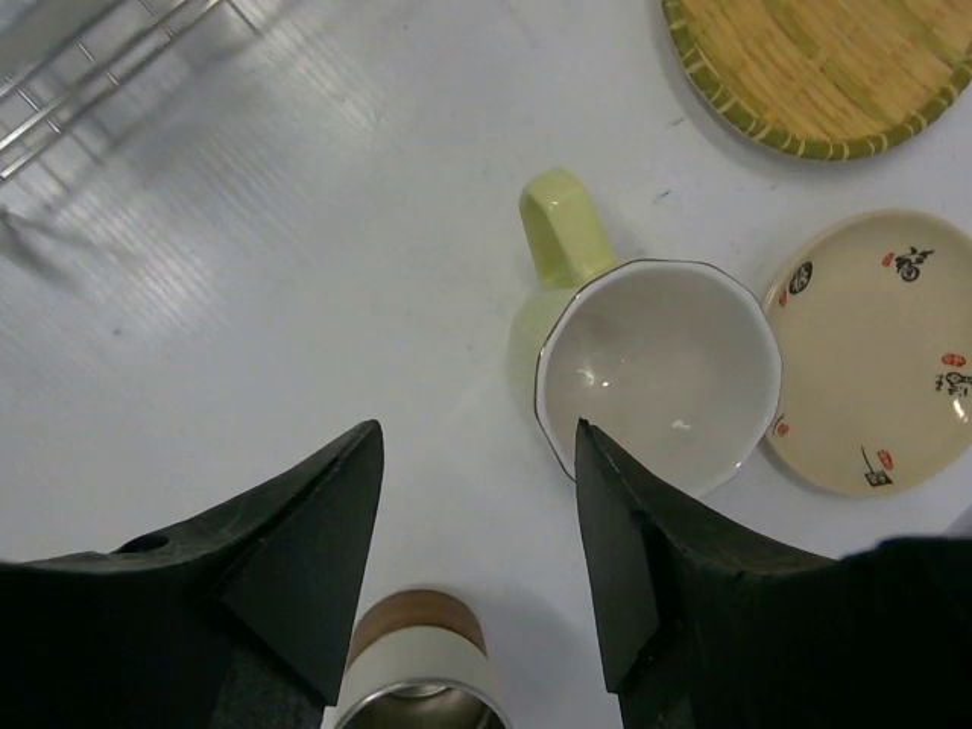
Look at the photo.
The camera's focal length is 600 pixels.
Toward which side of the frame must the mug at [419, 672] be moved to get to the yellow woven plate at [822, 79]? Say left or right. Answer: right
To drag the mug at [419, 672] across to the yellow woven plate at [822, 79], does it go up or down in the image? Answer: up
